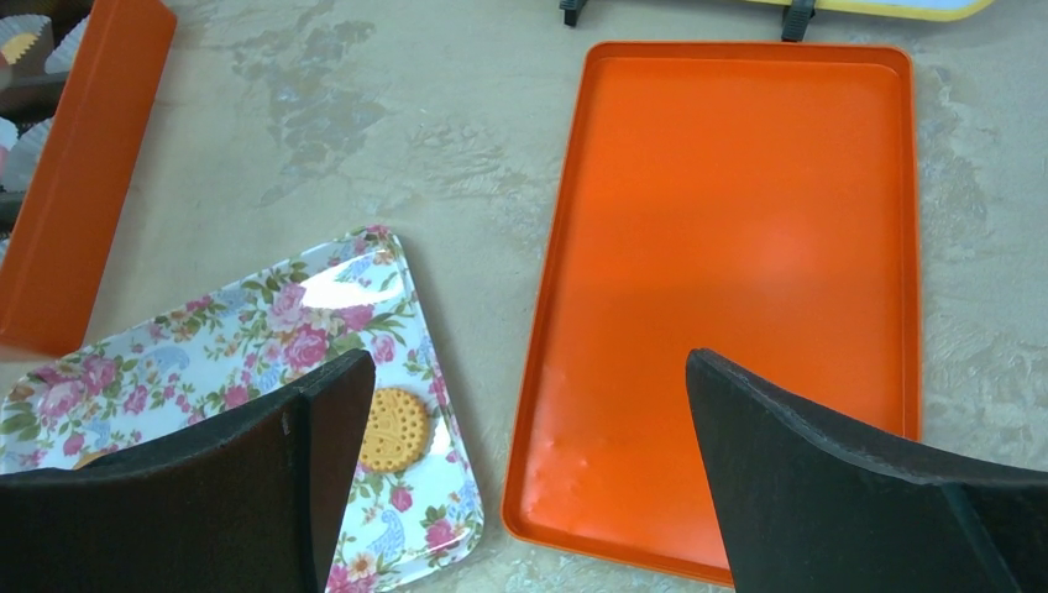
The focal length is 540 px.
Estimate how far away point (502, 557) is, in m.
0.288
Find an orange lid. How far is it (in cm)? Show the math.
Pixel: (742, 247)
Endpoints: (543, 271), (920, 335)
Apparent span = √((920 − 543)² + (335 − 271)²) = 382 px
Real span ≈ 20.8 cm
Distance from the camera = focal length × real span / apparent span = 540 × 20.8 / 382 = 29.4 cm
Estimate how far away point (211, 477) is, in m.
0.076
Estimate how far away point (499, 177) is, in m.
0.362
